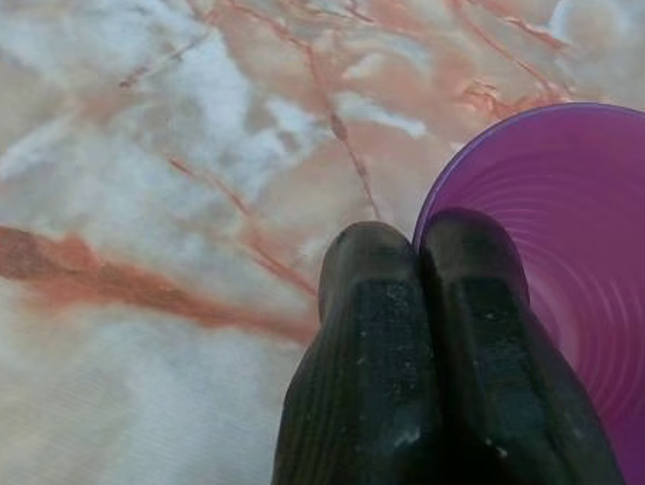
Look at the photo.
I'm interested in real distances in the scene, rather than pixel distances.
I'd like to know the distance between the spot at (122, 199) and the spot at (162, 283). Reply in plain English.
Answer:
distance from the spot at (122, 199) to the spot at (162, 283) is roughly 3.5 cm
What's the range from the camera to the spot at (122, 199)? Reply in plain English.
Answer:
The depth at the spot at (122, 199) is 19.8 cm.
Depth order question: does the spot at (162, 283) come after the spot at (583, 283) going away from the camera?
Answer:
yes
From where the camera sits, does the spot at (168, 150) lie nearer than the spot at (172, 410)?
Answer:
no
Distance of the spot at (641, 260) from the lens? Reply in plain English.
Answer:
The spot at (641, 260) appears at a camera distance of 13.5 cm.
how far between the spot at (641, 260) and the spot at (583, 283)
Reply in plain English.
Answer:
In the real scene, the spot at (641, 260) and the spot at (583, 283) are separated by 1.8 cm, point to point.
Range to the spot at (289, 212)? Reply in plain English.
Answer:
In camera coordinates, the spot at (289, 212) has a depth of 20.0 cm.
